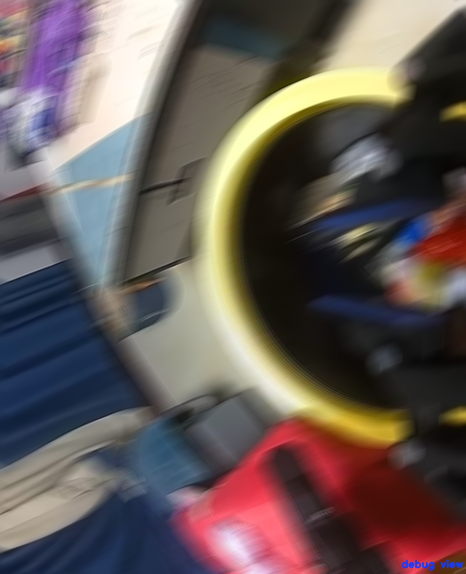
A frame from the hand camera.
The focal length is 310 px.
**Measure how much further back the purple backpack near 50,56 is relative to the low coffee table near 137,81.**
Estimated 10.5 centimeters.

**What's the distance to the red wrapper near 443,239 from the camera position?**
About 29.8 centimeters from the camera.

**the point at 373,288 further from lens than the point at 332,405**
yes

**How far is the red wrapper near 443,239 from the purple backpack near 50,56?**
Somewhere around 87.3 centimeters.

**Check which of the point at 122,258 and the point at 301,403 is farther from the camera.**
The more distant is the point at 122,258.

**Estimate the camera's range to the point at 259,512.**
26.2 centimeters.

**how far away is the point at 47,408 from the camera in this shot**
The camera is 151.6 centimeters from the point at 47,408.

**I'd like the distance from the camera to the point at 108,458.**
That's 137.3 centimeters.

